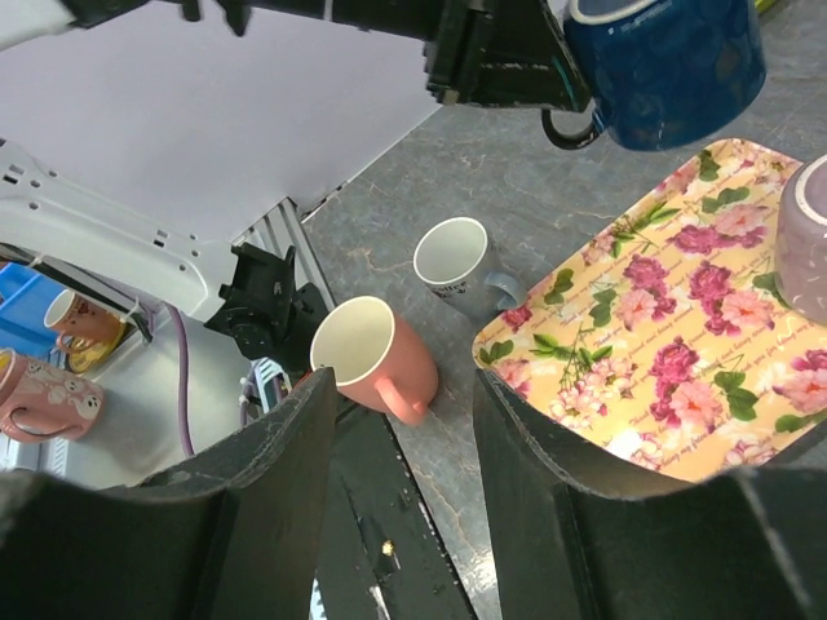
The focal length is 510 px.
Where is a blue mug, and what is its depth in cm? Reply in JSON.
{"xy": [673, 67], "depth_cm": 25.0}
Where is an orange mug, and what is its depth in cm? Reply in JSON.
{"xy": [383, 364], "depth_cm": 38.2}
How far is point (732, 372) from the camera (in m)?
0.35
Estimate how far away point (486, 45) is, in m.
0.26
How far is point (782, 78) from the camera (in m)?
0.45
